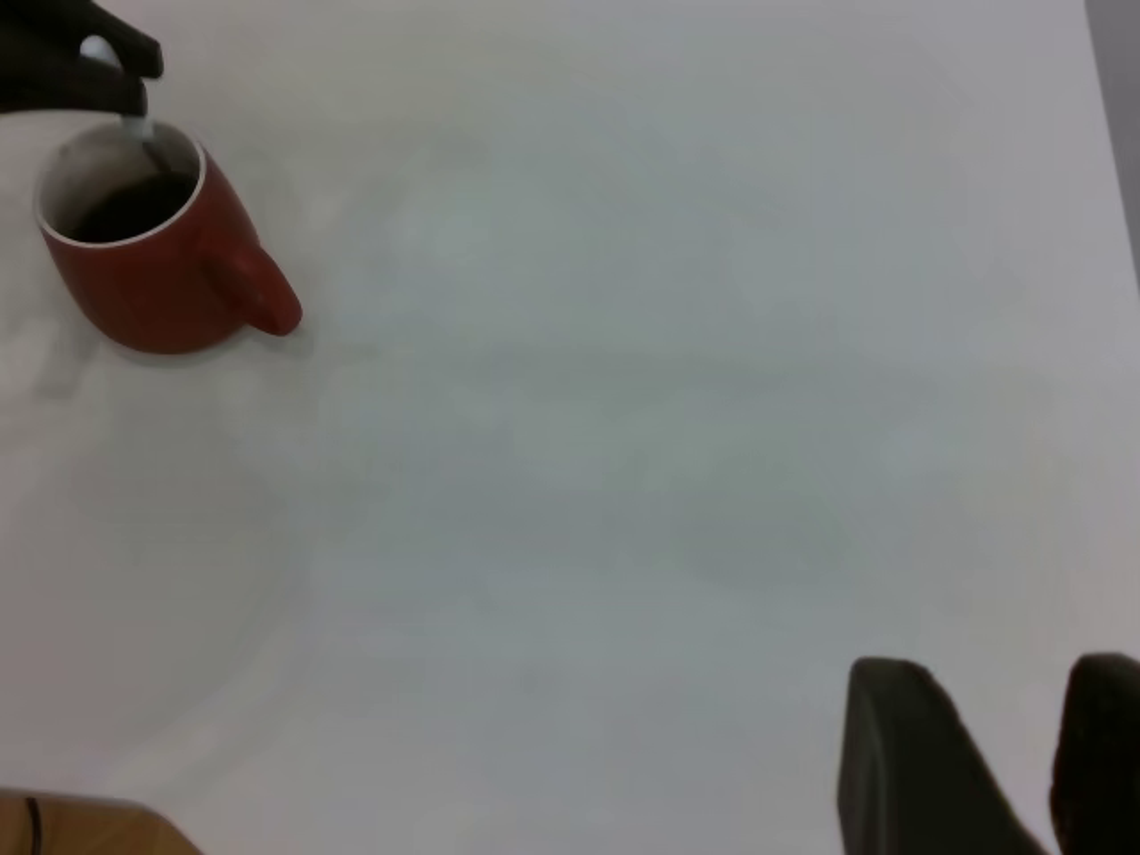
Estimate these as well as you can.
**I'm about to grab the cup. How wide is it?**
Approx. 0.091 m

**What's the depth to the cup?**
Approx. 0.527 m

